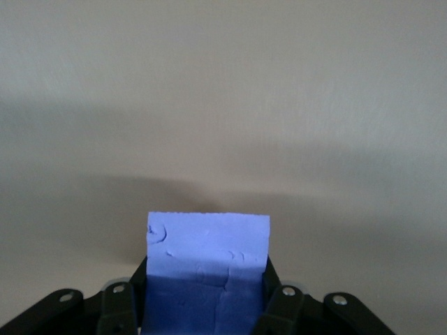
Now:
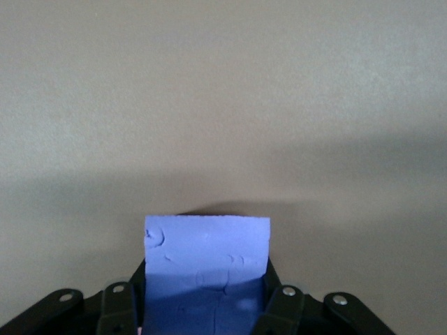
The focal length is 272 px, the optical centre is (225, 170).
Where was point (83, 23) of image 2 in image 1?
[166, 150]
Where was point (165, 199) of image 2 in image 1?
hidden
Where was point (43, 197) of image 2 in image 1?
[99, 264]
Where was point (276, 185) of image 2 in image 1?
hidden
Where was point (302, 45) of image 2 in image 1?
[314, 206]
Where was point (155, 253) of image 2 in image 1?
moved
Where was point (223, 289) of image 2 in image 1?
moved
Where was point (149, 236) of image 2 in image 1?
moved
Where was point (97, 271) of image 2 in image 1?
hidden
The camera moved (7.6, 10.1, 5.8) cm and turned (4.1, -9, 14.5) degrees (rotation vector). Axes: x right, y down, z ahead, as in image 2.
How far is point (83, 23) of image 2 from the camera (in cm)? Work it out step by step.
Match in image 1: (166, 150)
Lens distortion: small
Without the rotation = (166, 150) rotated by (-4.1, 9, -14.5) degrees = (209, 179)
Shift in y = 179 - 23 = 156 px
Pixels from centre = 179 - 170 = 9 px
Depth = (focal length * move down - pixels from centre * move ahead) / shift = (272 * 10.1 - 9 * 5.8) / 156 = (2747.2 - 52.2) / 156 = 2695 / 156 = 17.3 cm
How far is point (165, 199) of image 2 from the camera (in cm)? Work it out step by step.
Match in image 1: hidden, so can't triangulate
Depth ~ 18.0 cm
